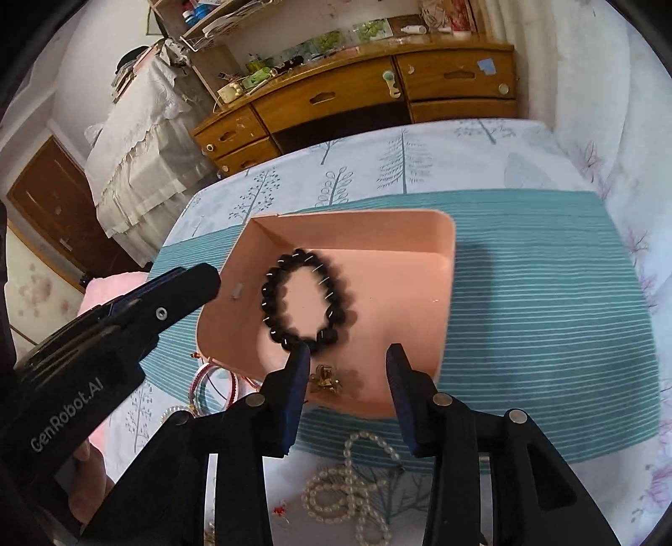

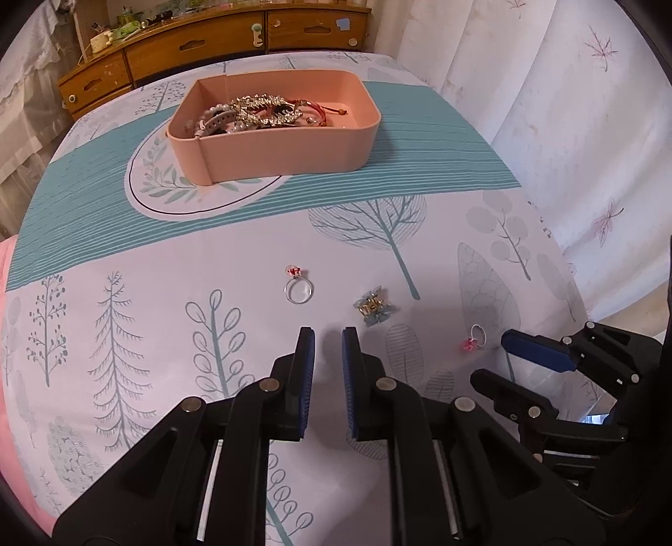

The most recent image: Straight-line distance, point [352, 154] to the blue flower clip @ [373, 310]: 5 inches.
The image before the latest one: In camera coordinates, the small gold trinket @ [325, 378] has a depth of 6 inches.
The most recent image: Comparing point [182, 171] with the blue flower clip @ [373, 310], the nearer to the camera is the blue flower clip @ [373, 310].
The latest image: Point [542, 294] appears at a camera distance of 7 inches.
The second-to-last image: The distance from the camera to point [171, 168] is 34 inches.
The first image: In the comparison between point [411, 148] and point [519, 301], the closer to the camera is point [519, 301].
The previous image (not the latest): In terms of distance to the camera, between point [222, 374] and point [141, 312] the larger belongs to point [222, 374].
